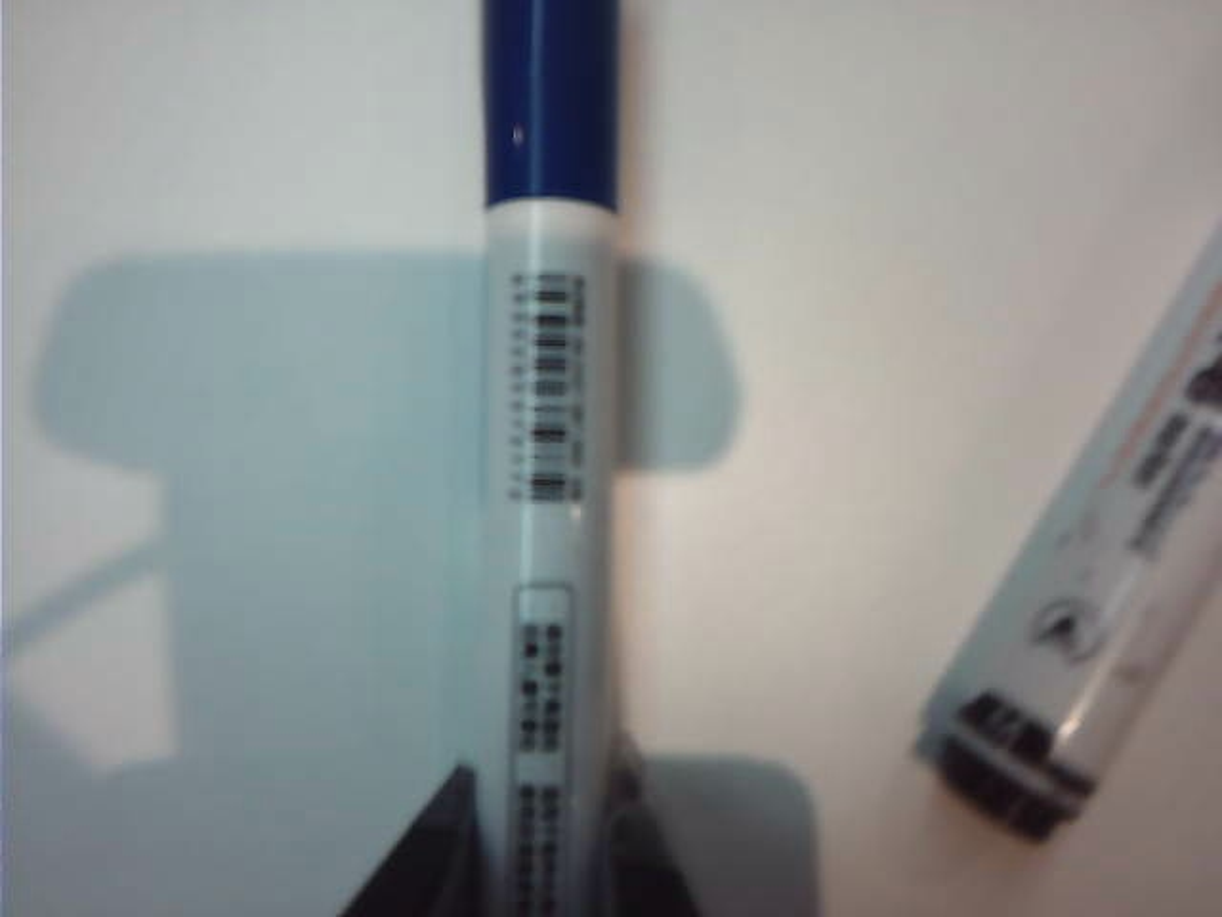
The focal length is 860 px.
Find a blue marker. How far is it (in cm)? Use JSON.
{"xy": [548, 48], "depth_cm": 8.6}
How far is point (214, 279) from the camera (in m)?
0.103
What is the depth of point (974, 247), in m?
0.104
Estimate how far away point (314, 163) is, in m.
0.103
